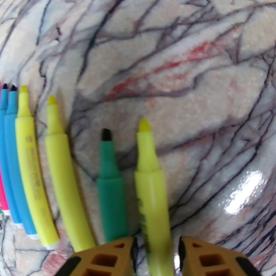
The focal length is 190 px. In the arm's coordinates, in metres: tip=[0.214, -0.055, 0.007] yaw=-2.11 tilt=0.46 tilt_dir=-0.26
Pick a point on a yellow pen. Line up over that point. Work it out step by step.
Yellow pen: at (150, 182)
Where the gripper would land: (163, 230)
Error right in the image: about -0.006 m
Error up in the image: about 0.028 m
Image right, in the arm's axes = (cos(yaw), sin(yaw)) = (cos(-2.11), sin(-2.11)) = (-0.513, -0.858)
Image up, in the arm's axes = (-sin(yaw), cos(yaw)) = (0.858, -0.513)
Move = error right * image right + error up * image up = -0.006 * (-0.513, -0.858) + 0.028 * (0.858, -0.513) = (0.027, -0.009) m
New position = tip + move = (0.214, -0.055) + (0.027, -0.009) = (0.241, -0.064) m
Length of the move = sqrt(0.027^2 + (-0.009)^2) = 0.028 m
Lined up before the move (within 0.02 m)? 0.028 >= 0.02, so no
